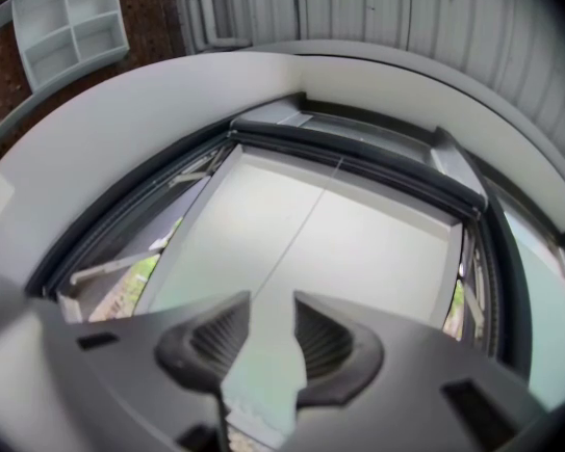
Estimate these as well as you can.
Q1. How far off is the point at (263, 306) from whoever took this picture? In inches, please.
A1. Roughly 15.1 in.

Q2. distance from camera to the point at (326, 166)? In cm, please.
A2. Roughly 43.4 cm from the viewpoint.

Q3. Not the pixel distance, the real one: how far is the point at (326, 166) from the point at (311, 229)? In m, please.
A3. Close to 0.187 m.

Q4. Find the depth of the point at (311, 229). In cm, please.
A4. Roughly 43.4 cm from the viewpoint.

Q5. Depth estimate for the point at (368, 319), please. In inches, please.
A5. 2.8 in, roughly.

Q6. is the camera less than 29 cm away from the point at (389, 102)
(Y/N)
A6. N

